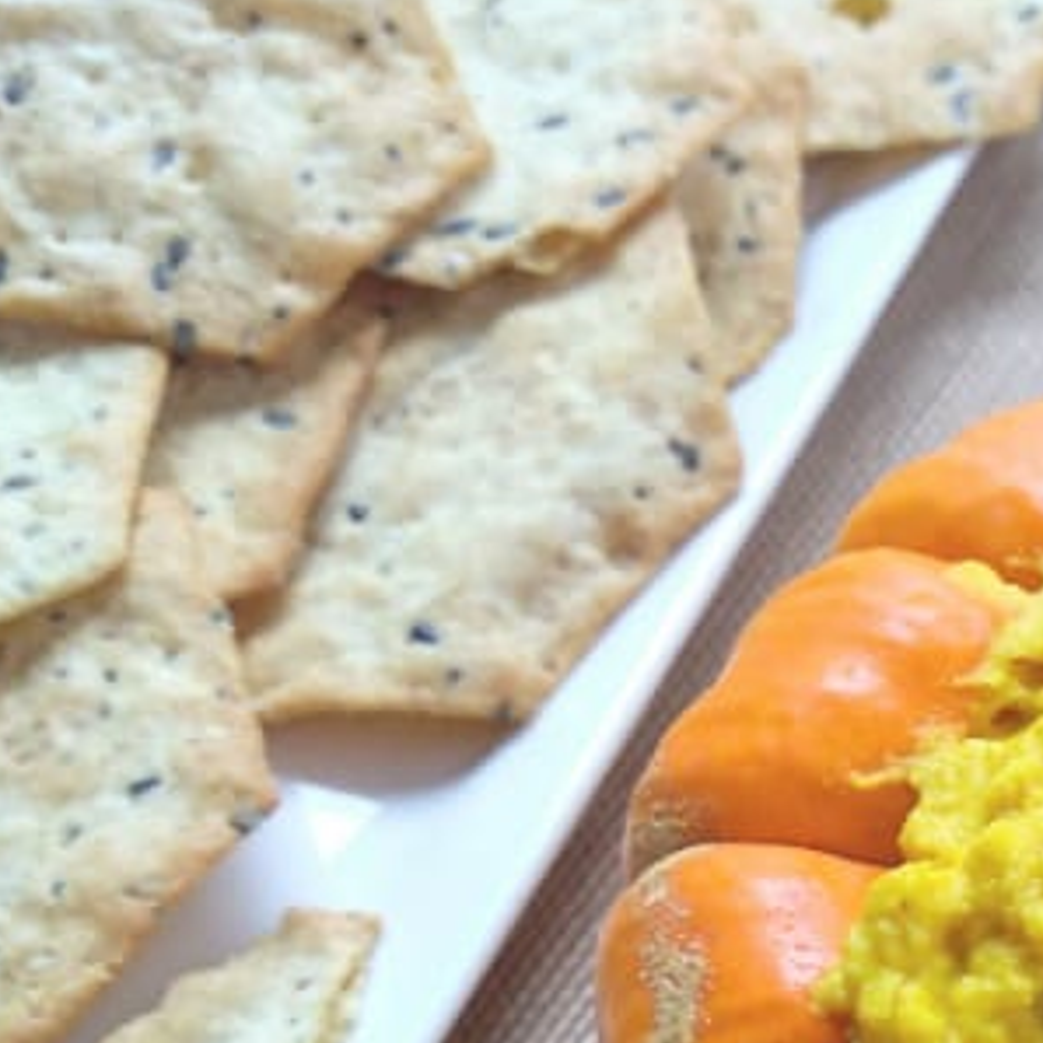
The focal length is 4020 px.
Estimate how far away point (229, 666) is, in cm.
26.5
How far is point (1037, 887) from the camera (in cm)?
22.4
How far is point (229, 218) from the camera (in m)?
0.276
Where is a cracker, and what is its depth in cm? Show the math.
Location: (505, 491)
Endpoints: (299, 715), (691, 267)
Apparent size = sqrt((691 - 299)**2 + (715 - 267)**2) = 595 px
Physical size ~ 4.1 cm
Distance = focal length * physical size / apparent size = 4020 * 4.1 / 595 = 27.7 cm
